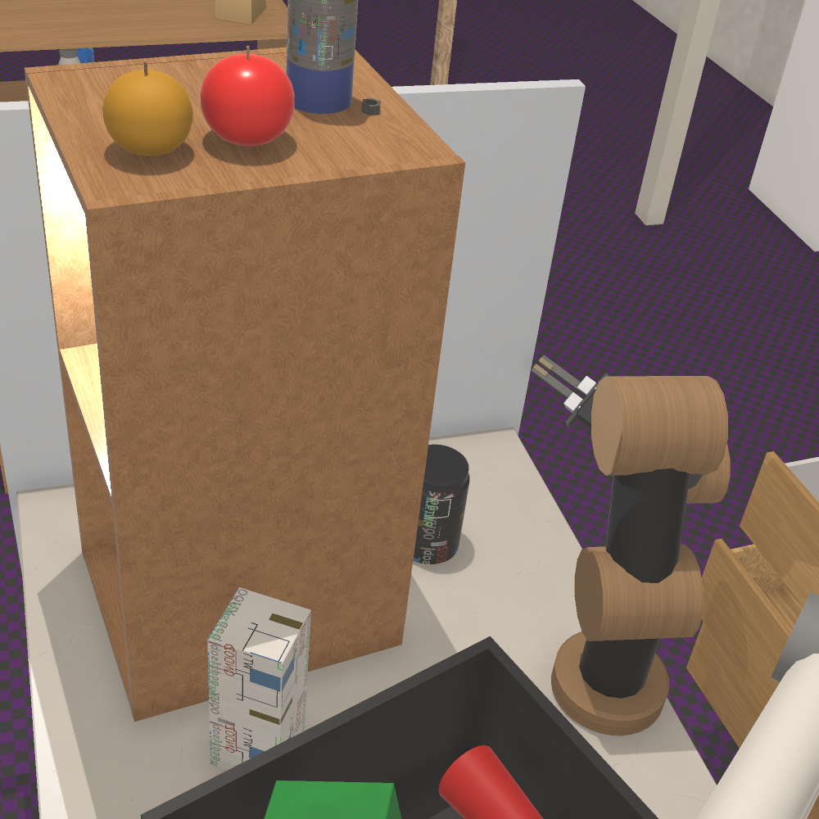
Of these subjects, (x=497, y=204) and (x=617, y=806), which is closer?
(x=617, y=806)

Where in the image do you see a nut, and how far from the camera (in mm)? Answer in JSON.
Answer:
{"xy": [371, 106], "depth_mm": 1041}

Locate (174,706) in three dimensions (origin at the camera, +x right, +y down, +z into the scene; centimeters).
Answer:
(-25.6, 32.3, 127.3)

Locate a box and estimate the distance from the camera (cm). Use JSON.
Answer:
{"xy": [256, 676], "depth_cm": 111.4}

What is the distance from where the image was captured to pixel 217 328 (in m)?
0.99

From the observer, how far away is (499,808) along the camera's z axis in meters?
1.08

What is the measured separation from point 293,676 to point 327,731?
0.296 ft

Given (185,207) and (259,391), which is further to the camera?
(259,391)

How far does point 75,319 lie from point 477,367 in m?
0.60

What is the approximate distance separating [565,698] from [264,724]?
0.35 metres

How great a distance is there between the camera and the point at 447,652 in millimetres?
1375

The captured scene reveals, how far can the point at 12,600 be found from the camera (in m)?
2.19

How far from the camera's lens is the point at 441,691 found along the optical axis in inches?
45.62

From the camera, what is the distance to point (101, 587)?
1389 millimetres

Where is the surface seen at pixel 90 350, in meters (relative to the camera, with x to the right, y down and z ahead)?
(-0.340, -0.063, 1.244)

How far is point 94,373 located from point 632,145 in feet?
10.19

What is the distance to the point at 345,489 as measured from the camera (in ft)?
3.85

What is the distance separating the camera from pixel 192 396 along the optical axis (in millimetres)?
1022

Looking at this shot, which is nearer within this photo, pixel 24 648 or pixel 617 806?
pixel 617 806
